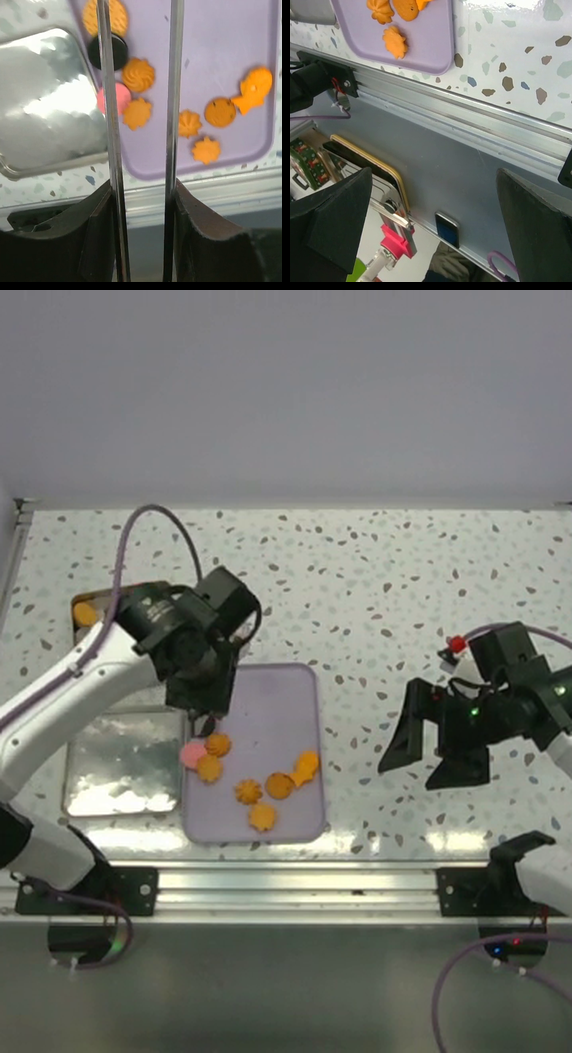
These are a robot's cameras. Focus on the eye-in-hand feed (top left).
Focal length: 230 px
In the gripper's forward direction, the gap from the tips to the shiny square lid @ (30, 112) measures 156 mm.
With respect to the gripper tips, the lateral displacement of the tray @ (224, 41) is 88 mm to the right.
The remaining forward travel before the fingers are even with the tray @ (224, 41) is 186 mm.
